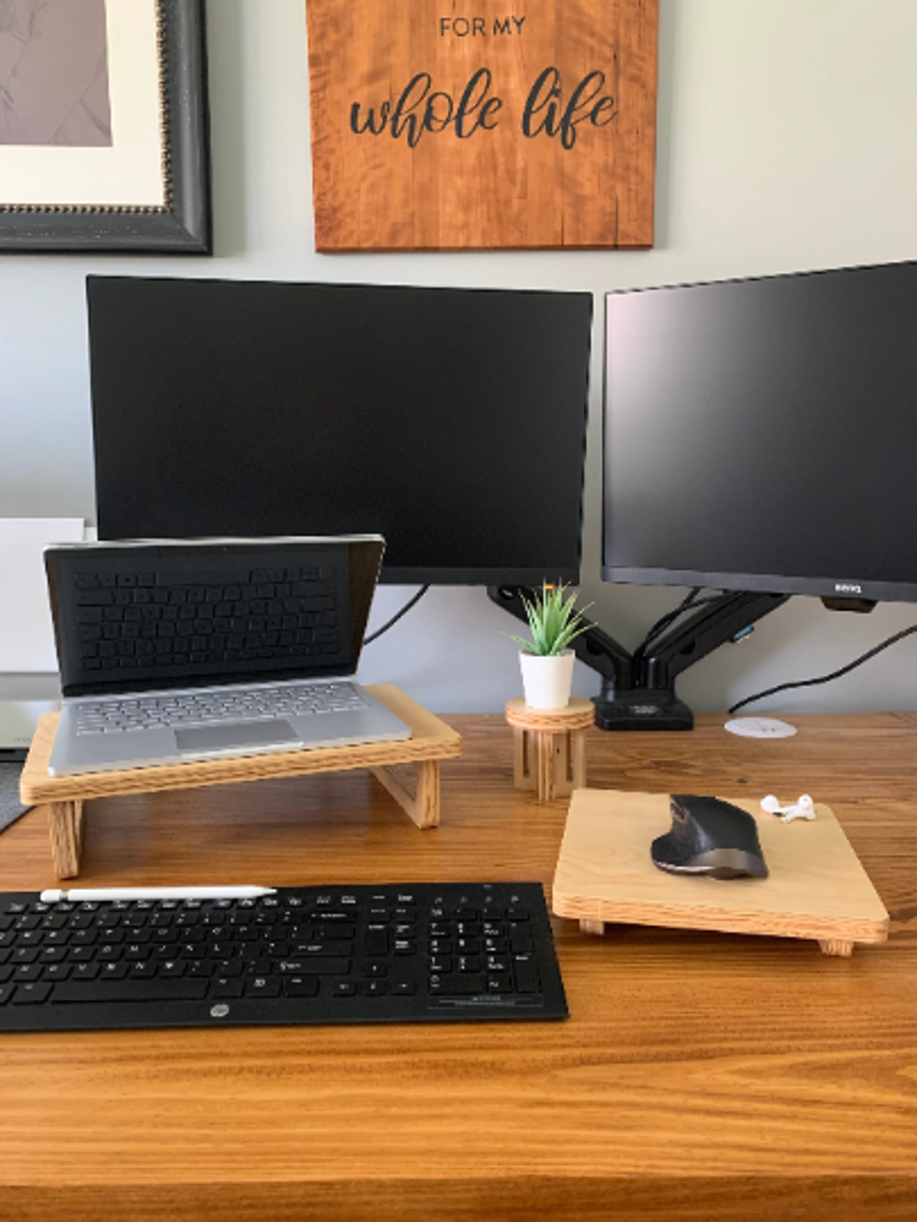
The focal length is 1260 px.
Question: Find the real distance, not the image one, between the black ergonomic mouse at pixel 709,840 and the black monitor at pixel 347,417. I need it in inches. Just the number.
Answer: 23.5

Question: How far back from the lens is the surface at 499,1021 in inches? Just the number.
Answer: 33.1

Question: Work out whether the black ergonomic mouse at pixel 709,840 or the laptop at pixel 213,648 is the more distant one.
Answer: laptop

